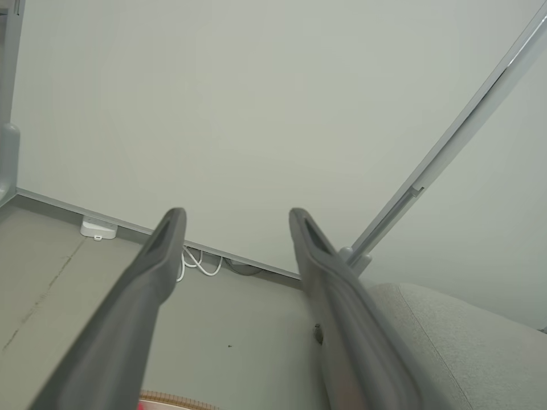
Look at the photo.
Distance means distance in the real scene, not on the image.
**Question:** Distance, point column 125, row 76 to point column 396, row 214?
**Answer:** 798 millimeters

**Question:** Distance, point column 545, row 363 to point column 24, row 261?
**Answer:** 1118 millimeters

**Question:** Distance, point column 315, row 249 to point column 56, row 101?
**Answer:** 713 millimeters

**Question:** Work out how far point column 396, row 214 is from the camera's viewpoint.
**Answer:** 855 millimeters

**Question:** Which is the more distant of point column 315, row 249 and point column 24, row 261?
**Answer:** point column 24, row 261

**Question:** What's the range from the camera to point column 125, row 76?
**Answer:** 550 millimeters

**Question:** Less than 1000 millimeters from the camera: is that where point column 545, row 363 is? Reply YES or NO.
**Answer:** YES

